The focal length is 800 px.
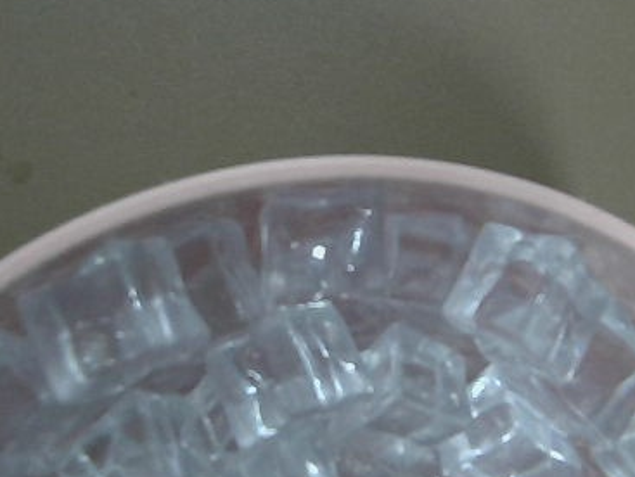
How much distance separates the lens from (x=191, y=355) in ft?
0.516

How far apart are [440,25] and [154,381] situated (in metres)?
0.123

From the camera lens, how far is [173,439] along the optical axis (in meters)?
0.164

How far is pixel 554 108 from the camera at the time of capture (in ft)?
0.734

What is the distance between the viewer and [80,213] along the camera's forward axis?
213 millimetres

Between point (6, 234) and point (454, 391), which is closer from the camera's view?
point (454, 391)

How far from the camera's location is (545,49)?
0.221m

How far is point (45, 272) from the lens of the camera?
12.6cm

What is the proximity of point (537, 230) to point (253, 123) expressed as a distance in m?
0.098

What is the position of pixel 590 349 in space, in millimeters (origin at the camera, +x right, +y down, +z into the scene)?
(53, 22, 157)

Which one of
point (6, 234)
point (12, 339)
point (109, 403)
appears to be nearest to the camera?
point (12, 339)

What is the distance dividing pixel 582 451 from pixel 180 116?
12.8cm

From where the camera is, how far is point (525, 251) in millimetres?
147

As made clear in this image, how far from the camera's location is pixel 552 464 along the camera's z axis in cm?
17.3

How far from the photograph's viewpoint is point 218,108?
0.699ft

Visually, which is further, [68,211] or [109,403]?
[68,211]

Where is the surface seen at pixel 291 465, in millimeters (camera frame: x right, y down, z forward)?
(-5, 48, 170)

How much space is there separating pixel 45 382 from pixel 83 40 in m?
0.099

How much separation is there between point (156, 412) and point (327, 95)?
98mm

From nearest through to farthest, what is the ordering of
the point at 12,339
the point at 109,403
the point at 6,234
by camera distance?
the point at 12,339
the point at 109,403
the point at 6,234

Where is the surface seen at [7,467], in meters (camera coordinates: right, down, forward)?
(-0.058, 0.043, 0.150)

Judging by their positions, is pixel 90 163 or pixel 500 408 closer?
pixel 500 408

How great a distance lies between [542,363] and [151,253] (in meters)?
0.081
